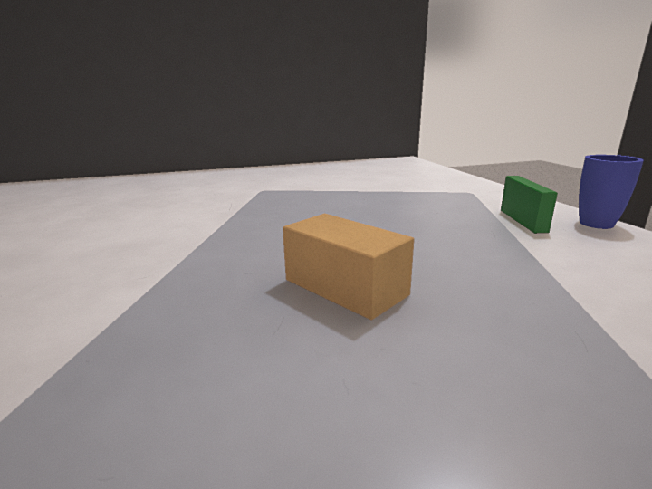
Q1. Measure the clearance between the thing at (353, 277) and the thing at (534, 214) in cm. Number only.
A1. 18.8

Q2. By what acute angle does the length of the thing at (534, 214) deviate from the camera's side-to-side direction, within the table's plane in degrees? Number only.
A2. 90

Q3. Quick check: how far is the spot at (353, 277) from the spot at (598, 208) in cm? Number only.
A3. 29.0

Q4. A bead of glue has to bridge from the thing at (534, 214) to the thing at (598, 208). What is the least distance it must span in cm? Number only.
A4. 3.9

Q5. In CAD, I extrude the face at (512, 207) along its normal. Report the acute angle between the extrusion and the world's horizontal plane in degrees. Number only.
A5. 0

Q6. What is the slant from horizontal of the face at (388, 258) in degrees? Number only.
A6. 90

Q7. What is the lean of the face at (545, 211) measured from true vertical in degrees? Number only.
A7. 0

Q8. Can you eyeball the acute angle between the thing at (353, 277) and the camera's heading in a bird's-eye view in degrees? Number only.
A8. 45

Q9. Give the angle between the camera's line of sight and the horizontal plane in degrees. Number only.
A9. 22

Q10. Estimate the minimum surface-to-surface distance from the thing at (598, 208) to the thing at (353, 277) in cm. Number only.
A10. 24.2

